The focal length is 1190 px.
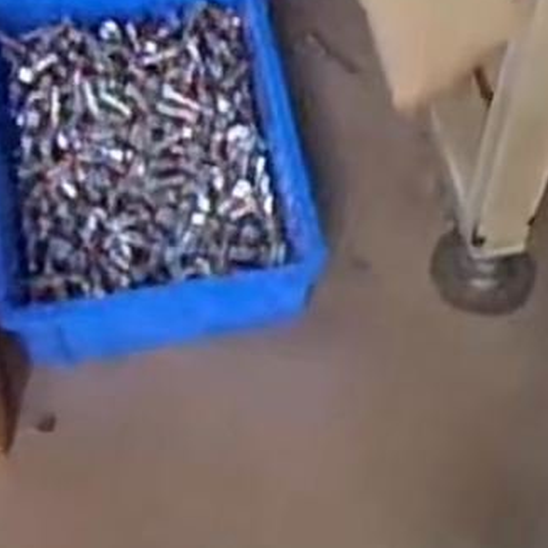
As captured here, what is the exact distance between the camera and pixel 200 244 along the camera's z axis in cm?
79.1

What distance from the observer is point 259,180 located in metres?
0.810

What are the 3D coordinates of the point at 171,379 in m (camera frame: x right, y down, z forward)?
(-0.063, 0.065, 0.745)

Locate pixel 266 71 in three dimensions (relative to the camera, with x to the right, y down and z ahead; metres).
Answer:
(-0.005, -0.141, 0.829)

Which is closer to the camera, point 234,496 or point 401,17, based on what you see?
point 234,496

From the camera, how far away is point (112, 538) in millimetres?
696

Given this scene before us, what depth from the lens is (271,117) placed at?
816 mm

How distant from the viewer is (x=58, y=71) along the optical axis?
31.63 inches

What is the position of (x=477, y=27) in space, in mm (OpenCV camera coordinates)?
(132, -160, 763)

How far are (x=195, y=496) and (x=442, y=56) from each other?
325 millimetres

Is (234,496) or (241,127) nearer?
(234,496)

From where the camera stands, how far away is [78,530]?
0.695 m

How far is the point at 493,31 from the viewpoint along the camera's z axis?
0.756 meters

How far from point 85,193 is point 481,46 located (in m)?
0.275

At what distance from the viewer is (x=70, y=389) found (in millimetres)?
727

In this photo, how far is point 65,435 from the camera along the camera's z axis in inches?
28.22

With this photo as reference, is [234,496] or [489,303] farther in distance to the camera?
[489,303]

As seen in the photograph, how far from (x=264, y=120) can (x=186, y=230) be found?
0.315ft

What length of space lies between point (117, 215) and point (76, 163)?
44 millimetres

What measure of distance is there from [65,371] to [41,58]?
8.59 inches

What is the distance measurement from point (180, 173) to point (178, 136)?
0.026m
